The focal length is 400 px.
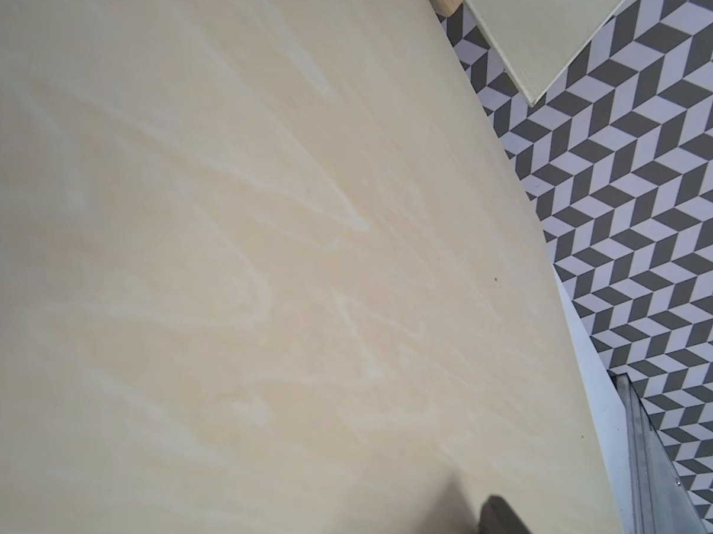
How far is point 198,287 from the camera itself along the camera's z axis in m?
0.052

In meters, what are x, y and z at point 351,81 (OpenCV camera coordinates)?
(-0.002, -0.047, 0.115)

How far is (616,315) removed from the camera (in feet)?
1.700

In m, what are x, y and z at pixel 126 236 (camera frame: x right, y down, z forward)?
(-0.027, -0.003, 0.046)

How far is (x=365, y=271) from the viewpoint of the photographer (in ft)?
0.282

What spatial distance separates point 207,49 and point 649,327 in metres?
0.596

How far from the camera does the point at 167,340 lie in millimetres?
47

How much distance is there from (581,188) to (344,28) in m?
0.440

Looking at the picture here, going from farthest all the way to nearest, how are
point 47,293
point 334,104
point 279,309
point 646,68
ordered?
point 646,68
point 334,104
point 279,309
point 47,293

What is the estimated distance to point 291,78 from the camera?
0.087 m

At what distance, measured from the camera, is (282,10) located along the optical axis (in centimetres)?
9.4

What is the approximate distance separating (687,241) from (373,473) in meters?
0.530

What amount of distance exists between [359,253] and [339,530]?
1.96 inches

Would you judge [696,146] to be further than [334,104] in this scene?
Yes

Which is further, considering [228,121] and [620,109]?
[620,109]

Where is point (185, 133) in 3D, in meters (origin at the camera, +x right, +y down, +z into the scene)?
(-0.024, -0.017, 0.057)

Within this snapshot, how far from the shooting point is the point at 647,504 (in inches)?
15.56

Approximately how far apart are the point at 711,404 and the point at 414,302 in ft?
2.019

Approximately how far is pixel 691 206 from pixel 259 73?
1.722ft

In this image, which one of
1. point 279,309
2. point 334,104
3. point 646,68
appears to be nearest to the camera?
point 279,309

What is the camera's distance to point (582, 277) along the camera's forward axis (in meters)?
0.514

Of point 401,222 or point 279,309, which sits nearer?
point 279,309

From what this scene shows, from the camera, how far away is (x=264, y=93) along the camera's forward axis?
7.7 centimetres
